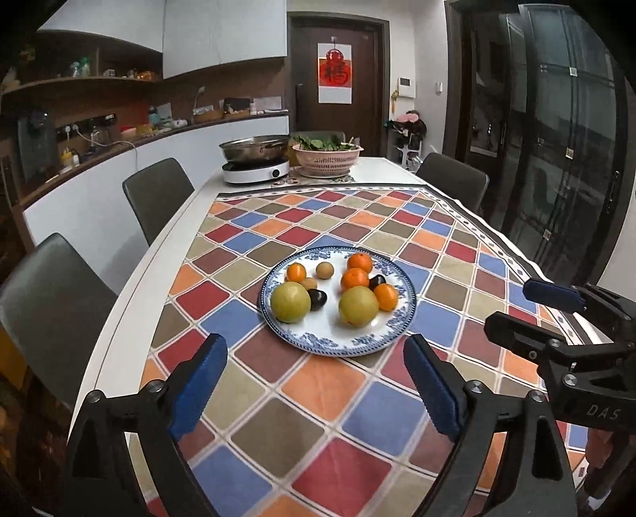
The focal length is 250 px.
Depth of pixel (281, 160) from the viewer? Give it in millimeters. 796
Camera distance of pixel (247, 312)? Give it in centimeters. 32.4
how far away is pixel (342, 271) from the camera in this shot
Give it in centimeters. 38.7
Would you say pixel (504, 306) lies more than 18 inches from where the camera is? No
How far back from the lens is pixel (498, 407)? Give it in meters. 0.055
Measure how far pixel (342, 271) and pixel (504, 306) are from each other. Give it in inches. 11.3
